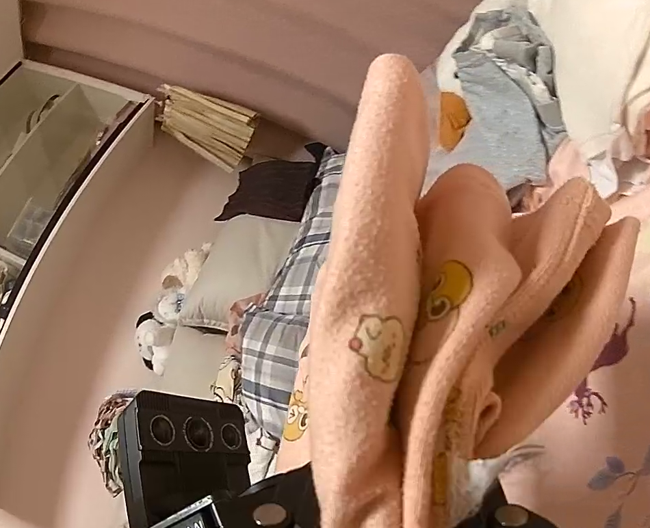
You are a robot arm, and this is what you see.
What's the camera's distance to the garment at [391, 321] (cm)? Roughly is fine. 8 cm.
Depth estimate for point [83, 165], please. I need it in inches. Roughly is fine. 53 in.
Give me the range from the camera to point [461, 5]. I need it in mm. 1032 mm.
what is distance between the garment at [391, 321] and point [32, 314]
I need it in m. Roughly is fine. 1.52 m.
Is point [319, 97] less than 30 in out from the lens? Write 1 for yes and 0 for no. 0
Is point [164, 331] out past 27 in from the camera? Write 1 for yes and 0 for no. 1
